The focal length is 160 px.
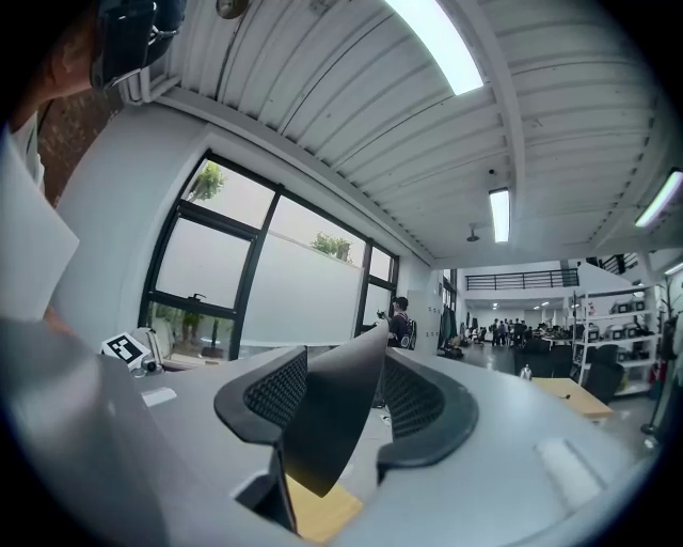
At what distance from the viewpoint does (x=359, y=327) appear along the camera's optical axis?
2453 millimetres

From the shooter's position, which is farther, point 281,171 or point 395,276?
point 395,276

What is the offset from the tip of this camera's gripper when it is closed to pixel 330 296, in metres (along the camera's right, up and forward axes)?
(-0.174, -0.326, 2.131)

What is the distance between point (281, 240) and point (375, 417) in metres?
2.493

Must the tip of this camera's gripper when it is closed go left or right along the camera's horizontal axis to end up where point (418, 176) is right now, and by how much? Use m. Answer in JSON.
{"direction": "right", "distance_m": 0.901}

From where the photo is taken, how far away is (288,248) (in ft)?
6.135

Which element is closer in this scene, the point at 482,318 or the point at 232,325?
the point at 232,325

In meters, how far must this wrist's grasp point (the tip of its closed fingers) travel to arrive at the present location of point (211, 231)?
1.803

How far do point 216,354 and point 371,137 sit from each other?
2.642 metres

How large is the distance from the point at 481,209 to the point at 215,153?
3.485m

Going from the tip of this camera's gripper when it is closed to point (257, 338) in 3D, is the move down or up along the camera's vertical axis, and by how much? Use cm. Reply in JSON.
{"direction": "down", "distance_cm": 69.1}

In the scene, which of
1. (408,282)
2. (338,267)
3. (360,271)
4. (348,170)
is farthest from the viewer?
(408,282)

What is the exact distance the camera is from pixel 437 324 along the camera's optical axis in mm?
2912

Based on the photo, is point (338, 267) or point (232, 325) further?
point (338, 267)

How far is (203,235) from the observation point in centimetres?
124.7

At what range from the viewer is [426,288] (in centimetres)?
369.3

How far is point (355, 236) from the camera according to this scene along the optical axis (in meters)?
2.657

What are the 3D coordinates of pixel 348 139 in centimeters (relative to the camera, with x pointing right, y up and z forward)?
(5.3, 131.2, 136.5)

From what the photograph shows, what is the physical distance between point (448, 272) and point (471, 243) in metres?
2.578

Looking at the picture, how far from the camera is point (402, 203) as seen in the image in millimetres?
2183

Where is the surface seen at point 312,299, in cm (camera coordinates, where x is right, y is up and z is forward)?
(-40.1, -39.0, 203.9)

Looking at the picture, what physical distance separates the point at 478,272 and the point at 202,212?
6542mm

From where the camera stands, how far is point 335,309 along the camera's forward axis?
89.68 inches

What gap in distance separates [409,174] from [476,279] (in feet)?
15.420

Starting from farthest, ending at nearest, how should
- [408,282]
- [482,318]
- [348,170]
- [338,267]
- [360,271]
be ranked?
[482,318], [408,282], [360,271], [338,267], [348,170]

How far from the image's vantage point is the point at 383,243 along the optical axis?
115.22 inches

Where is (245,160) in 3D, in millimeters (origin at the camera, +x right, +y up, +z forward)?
(-1054, 1180, 1395)
